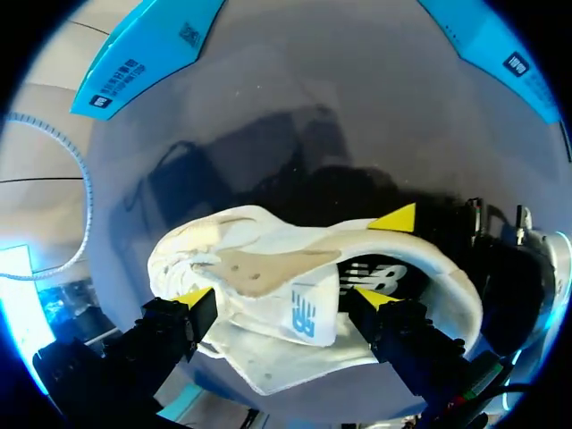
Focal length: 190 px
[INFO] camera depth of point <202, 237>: 150 millimetres
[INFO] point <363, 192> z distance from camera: 161 millimetres
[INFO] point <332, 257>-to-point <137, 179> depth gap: 159 millimetres
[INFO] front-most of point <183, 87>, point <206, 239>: point <206, 239>
